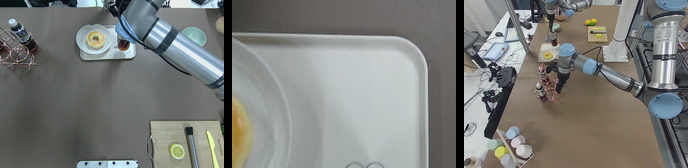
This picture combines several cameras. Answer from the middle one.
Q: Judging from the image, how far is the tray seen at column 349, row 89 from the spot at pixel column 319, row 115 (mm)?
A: 39 mm
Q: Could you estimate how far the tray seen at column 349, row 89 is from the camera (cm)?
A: 40.1 cm
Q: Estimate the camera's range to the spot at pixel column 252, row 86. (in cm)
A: 38.9 cm
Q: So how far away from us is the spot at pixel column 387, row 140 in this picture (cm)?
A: 39.6 cm
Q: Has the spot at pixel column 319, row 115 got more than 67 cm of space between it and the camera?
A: nope
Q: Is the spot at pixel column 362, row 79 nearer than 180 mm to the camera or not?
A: nope
